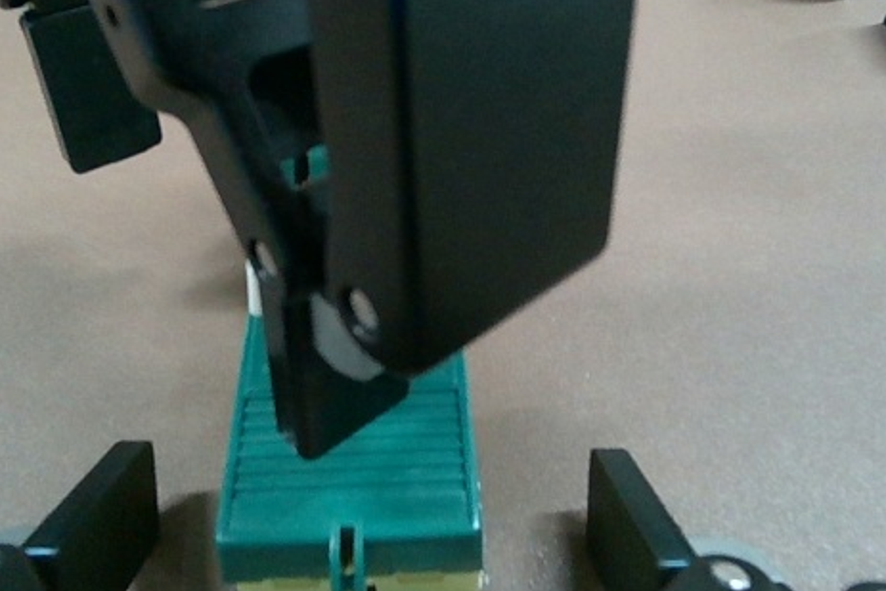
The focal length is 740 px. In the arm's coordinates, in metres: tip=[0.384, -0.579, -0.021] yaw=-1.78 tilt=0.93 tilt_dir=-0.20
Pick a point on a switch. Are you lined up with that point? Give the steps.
Switch: at (353, 475)
Going straight down, the gripper lands at: (372, 487)
Gap right in the image ≈ 0.000 m
Gap up in the image ≈ -0.018 m
Image right, in the arm's axes = (cos(yaw), sin(yaw)) = (cos(-1.78), sin(-1.78)) = (-0.208, -0.978)
Image up, in the arm's axes = (-sin(yaw), cos(yaw)) = (0.978, -0.208)
Move = gap right × image right + gap up × image up = 0.000 × (-0.208, -0.978) + (-0.018) × (0.978, -0.208) = (-0.018, 0.004) m
Goal = tip + move = (0.384, -0.579) + (-0.018, 0.004) = (0.366, -0.575) m
Length of the move = √((-0.018)² + 0.004²) = 0.018 m
Lined up (within 0.02 m)? 0.018 < 0.02, so yes
